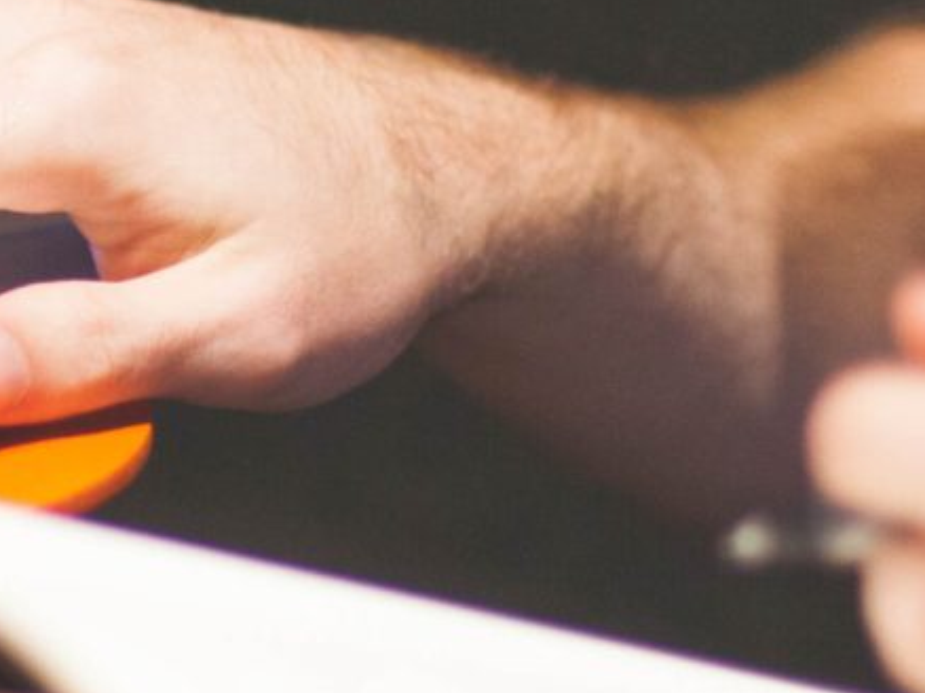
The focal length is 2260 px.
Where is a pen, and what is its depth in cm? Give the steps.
Location: (801, 539)
Edge pixels: (719, 546), (894, 533)
Span in pixels = √((894 - 719)² + (546 - 533)²) = 175 px
Real span ≈ 2.8 cm
Distance = focal length × real span / span in pixels = 2260 × 2.8 / 175 = 36.2 cm
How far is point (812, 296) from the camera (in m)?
0.325
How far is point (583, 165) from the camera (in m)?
0.306
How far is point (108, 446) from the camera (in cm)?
21.6
